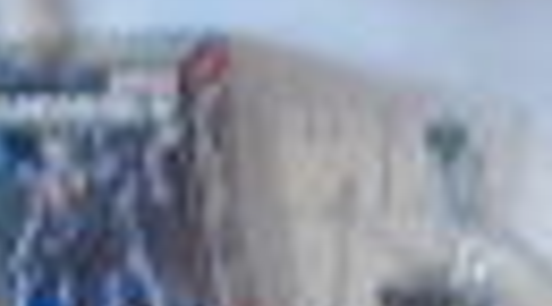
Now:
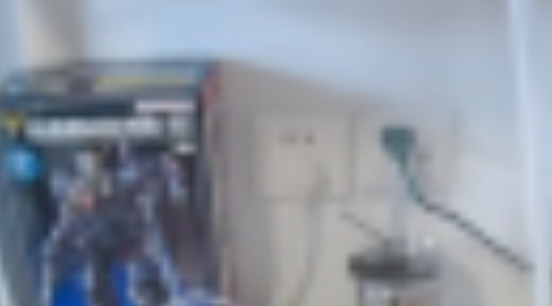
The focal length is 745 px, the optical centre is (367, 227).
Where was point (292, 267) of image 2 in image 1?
[315, 297]
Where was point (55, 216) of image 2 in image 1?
[26, 215]
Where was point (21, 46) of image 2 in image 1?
[3, 18]
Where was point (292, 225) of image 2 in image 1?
[316, 243]
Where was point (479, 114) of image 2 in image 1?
[551, 110]
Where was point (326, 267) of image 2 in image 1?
[354, 298]
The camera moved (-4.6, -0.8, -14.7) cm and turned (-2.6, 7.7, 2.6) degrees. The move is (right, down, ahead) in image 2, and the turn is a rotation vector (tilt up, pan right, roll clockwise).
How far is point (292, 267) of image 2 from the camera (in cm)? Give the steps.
In image 1: (315, 297)
Lens distortion: small
Corrected for the turn = (315, 297) rotated by (2.6, -7.7, -2.6) degrees = (216, 269)
Disparity in x = 216 - 292 = -76 px
Pixels from centre = 216 - 367 = -151 px
Depth = (focal length * move right - pixels from centre * move ahead) / disparity = (745 * (-4.6) - (-151) * (-14.7)) / (-76) = (-3427 - 2219.7) / (-76) = -5646.7 / (-76) = 74.3 cm
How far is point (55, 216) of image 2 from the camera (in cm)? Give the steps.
In image 1: (26, 215)
Lens distortion: too large to triangulate
Estimated depth ≈ 63.2 cm
